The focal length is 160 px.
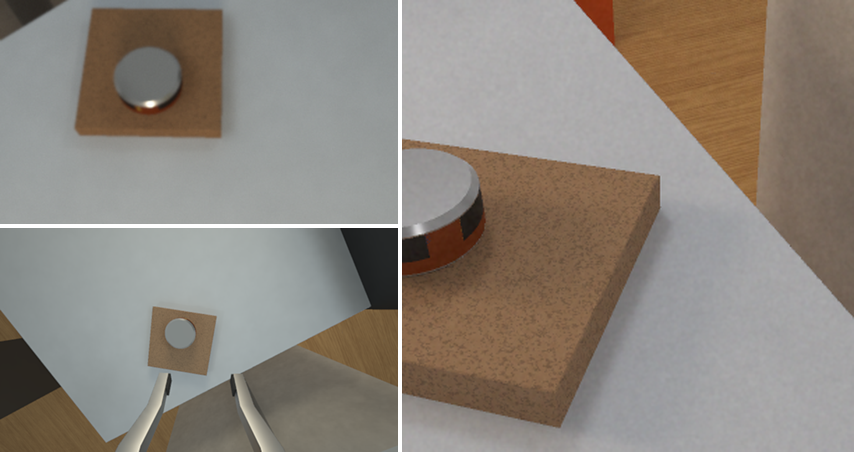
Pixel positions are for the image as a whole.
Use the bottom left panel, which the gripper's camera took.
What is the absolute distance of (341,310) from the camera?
0.449 m

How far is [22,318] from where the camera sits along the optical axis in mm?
508

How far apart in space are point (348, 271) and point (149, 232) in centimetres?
55.9

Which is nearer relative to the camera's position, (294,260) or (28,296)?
(294,260)

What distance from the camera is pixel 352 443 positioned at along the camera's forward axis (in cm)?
46.0

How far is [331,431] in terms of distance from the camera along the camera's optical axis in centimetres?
51.8

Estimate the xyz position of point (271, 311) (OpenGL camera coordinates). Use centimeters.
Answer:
(21.4, 8.3, -46.1)

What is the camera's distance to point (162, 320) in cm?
45.6

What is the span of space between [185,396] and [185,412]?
675 mm

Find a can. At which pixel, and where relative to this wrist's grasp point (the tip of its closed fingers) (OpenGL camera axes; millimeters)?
(180, 332), offset (-52, 51, -291)

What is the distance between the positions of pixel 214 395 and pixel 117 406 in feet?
2.352

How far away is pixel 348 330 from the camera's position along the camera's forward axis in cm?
117.8

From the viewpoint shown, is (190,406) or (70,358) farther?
(190,406)

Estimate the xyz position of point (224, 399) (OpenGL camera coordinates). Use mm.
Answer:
(167, -383, -1008)

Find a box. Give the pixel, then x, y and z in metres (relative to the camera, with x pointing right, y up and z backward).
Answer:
(181, 357), at (-0.054, -0.054, -0.476)

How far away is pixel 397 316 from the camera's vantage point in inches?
44.88

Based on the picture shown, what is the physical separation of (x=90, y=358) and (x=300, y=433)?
78.1 cm

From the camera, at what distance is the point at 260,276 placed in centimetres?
44.3

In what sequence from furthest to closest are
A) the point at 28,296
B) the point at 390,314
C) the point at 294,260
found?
the point at 390,314 → the point at 28,296 → the point at 294,260
